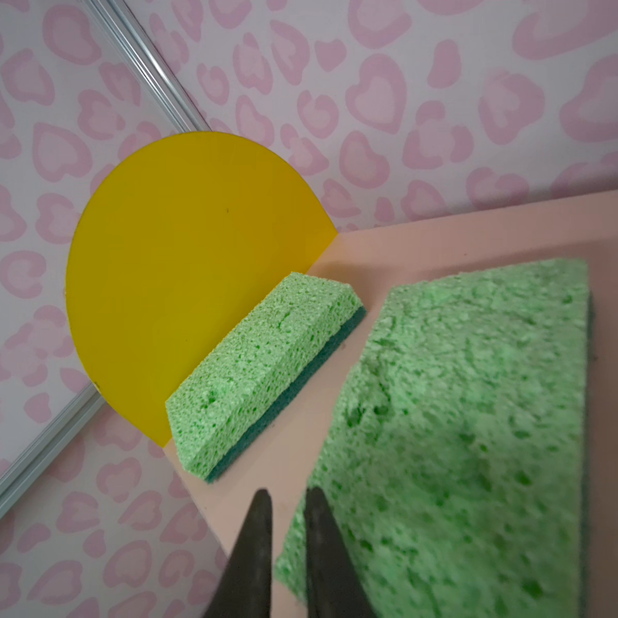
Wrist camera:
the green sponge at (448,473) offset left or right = right by 0.045 m
